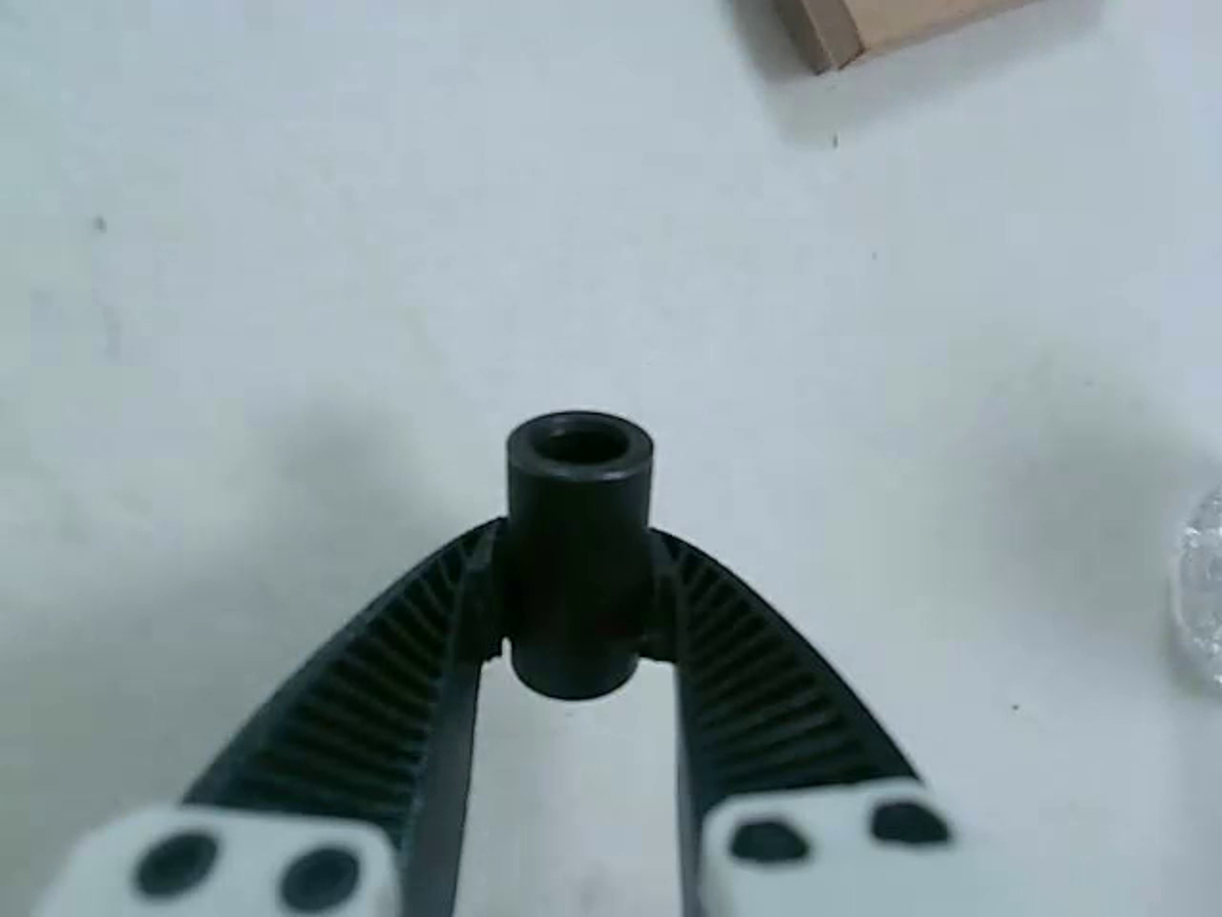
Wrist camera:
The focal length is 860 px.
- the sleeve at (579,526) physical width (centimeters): 2.2
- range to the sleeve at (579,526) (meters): 0.111
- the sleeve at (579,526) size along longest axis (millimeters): 41
